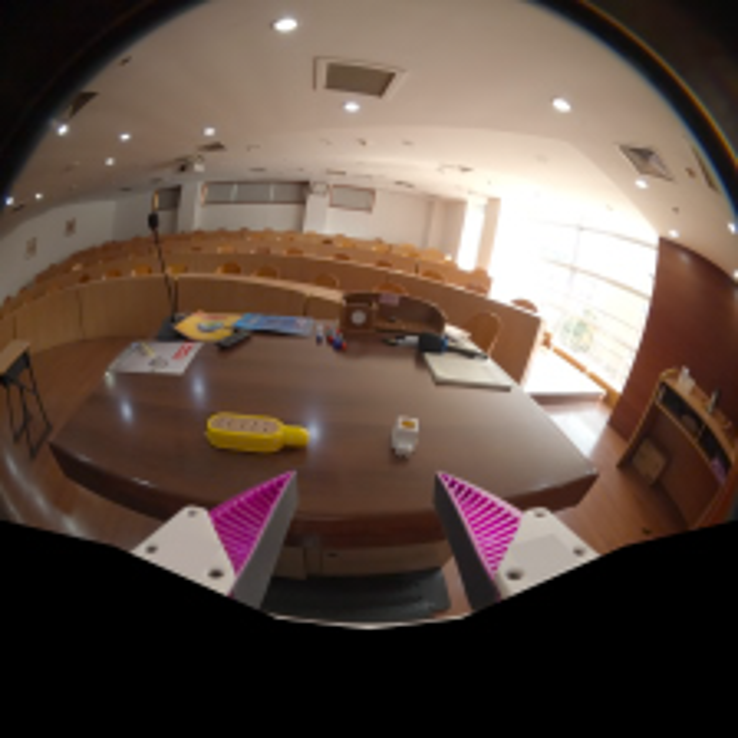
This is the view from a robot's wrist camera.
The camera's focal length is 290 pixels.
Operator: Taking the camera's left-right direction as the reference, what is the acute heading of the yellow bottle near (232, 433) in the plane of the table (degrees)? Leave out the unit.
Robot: 11
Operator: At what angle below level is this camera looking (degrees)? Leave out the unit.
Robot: 26
